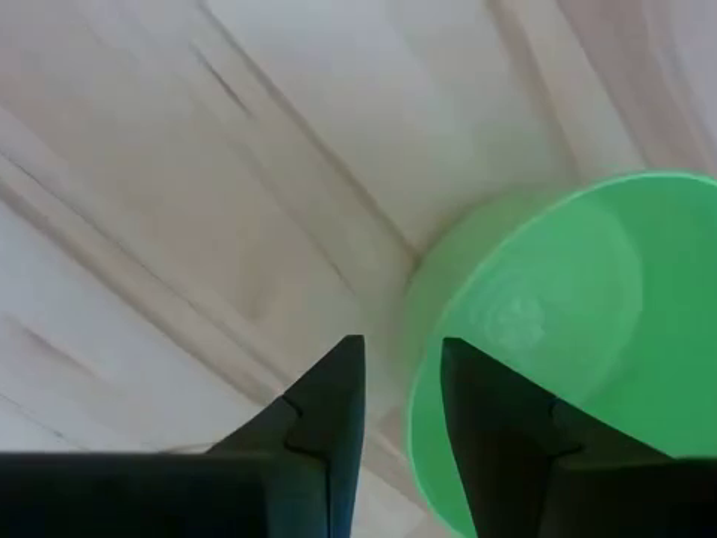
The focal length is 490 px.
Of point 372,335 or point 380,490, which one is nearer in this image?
point 372,335

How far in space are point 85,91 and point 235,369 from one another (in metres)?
0.09

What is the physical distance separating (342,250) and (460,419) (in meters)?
0.07

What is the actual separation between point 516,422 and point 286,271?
0.317ft

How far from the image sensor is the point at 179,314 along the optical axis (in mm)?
147

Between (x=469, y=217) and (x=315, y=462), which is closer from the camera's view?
(x=315, y=462)

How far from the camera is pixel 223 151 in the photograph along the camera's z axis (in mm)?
136

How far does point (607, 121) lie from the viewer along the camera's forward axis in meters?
0.16

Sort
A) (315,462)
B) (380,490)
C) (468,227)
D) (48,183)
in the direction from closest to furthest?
(315,462) → (48,183) → (468,227) → (380,490)

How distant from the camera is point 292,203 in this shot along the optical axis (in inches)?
5.70

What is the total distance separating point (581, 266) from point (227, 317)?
0.379 feet

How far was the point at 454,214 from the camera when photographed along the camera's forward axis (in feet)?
0.52

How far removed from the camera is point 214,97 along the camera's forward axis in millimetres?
131

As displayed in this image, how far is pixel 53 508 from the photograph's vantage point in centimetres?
3.6

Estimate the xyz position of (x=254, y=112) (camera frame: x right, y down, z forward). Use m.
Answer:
(-0.029, -0.043, 0.135)

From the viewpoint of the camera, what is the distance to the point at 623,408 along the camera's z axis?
6.66 inches

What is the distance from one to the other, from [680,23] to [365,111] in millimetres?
109

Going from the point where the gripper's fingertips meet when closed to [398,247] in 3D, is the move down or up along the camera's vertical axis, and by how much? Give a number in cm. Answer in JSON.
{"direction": "up", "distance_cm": 2.6}

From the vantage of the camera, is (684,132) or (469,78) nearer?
(469,78)

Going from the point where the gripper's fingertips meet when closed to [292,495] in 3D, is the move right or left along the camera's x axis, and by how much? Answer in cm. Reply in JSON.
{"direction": "left", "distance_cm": 1.8}

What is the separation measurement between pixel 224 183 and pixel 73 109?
0.135ft

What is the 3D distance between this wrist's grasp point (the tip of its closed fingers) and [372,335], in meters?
0.06

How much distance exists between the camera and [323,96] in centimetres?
13.8

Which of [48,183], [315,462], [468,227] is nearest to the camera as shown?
[315,462]

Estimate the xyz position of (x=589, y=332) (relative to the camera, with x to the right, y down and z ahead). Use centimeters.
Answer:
(8.2, 2.2, 16.9)

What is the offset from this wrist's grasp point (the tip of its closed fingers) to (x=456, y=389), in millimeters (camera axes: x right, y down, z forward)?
(7, 3, -17)

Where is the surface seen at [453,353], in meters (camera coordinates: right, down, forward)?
(0.019, 0.017, 0.096)
